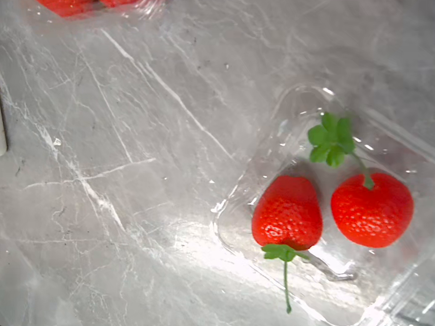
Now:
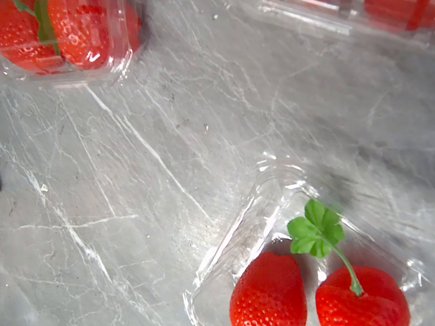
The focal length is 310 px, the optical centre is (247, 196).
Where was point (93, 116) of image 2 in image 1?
[114, 65]
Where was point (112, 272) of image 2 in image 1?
[126, 220]
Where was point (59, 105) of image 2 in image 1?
[78, 57]
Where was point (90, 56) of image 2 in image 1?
out of view
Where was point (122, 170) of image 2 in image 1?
[141, 115]
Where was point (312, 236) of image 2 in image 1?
[329, 143]
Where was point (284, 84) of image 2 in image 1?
[299, 21]
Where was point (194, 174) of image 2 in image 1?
[213, 111]
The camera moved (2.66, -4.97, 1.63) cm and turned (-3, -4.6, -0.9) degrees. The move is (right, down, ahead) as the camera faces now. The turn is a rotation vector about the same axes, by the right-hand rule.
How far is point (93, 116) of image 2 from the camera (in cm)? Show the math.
Match in image 1: (114, 65)
Lens distortion: small, but non-square pixels can throw off triangulation
Estimated depth ≈ 20.4 cm
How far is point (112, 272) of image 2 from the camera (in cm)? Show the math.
Match in image 1: (126, 220)
Lens distortion: small, but non-square pixels can throw off triangulation
Estimated depth ≈ 23.4 cm
